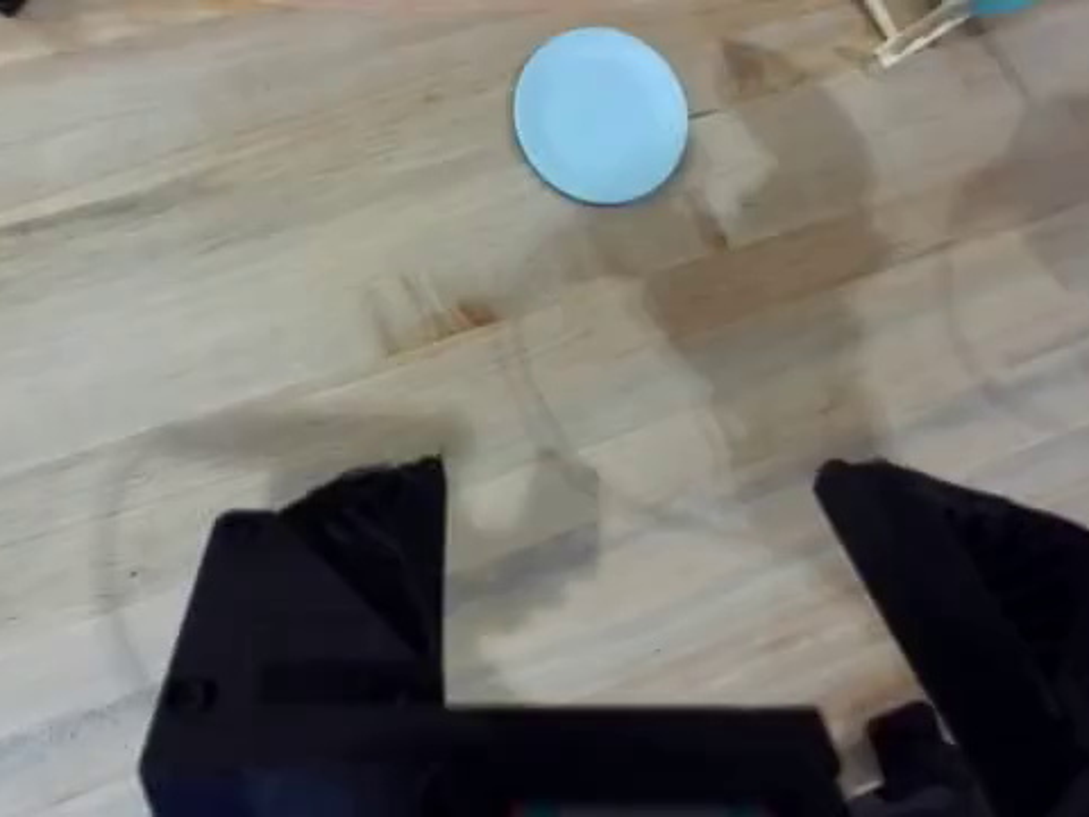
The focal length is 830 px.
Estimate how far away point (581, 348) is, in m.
0.522
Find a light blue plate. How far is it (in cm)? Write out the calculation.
Position in the image: (600, 103)
Endpoints: (513, 115), (688, 115)
Apparent size = 688 - 513 = 175 px
True size ≈ 11.5 cm
Distance from the camera = focal length * true size / apparent size = 830 * 11.5 / 175 = 54.5 cm
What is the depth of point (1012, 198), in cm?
57.7
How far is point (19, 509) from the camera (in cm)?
46.5
